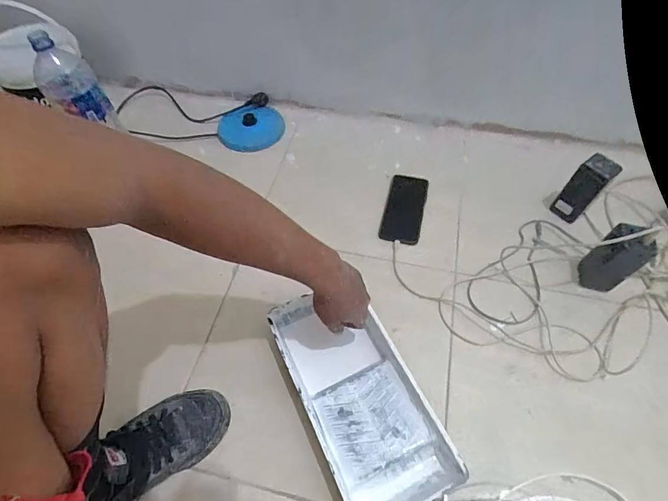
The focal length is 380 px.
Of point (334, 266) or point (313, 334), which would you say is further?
point (313, 334)

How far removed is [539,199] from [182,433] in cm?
80.3

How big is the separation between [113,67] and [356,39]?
2.177 feet

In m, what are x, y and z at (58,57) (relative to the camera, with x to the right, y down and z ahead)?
(-0.471, -0.330, 0.646)

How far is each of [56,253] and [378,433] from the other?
443 mm

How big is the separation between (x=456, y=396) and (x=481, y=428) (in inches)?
2.09

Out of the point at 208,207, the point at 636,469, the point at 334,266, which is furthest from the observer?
the point at 636,469

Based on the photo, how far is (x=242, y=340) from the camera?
65.6cm

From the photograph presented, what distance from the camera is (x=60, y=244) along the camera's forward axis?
0.247 m

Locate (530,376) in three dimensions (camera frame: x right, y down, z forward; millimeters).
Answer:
(307, 196, 592)

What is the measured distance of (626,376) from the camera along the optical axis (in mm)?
578

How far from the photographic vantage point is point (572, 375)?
58.6cm

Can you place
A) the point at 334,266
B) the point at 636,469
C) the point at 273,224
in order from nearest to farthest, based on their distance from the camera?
the point at 273,224 < the point at 334,266 < the point at 636,469

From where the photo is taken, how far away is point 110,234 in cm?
58.7

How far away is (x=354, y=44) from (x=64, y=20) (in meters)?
0.638

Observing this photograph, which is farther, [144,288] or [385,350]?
[144,288]

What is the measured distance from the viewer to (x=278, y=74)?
0.864 metres

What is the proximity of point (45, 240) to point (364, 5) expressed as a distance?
19.88 inches

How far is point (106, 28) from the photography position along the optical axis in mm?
790

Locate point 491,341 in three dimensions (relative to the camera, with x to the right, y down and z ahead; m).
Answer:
(0.259, 0.151, 0.625)

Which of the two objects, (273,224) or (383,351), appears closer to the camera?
(273,224)

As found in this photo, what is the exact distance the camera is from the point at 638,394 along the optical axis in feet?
1.860

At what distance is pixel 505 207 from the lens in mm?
834
